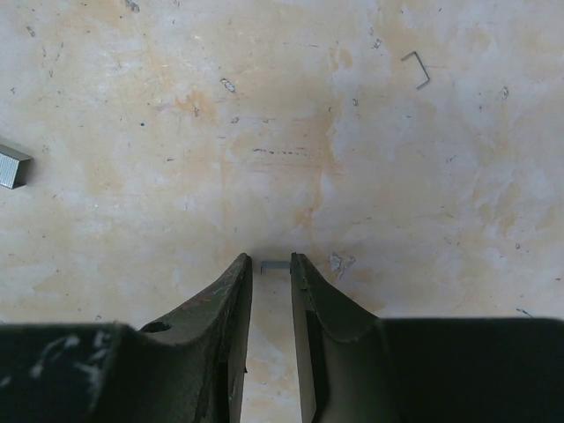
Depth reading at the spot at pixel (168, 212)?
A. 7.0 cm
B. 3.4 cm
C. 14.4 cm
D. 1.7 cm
C

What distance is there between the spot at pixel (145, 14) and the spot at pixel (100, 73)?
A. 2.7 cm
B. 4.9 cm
A

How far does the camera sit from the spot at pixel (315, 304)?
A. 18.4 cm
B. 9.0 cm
B

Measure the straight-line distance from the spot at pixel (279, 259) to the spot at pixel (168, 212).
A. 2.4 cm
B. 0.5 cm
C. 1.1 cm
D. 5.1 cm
D

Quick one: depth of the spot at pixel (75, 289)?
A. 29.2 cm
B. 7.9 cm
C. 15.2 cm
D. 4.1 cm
C

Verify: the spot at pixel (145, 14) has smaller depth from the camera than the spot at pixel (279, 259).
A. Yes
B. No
A

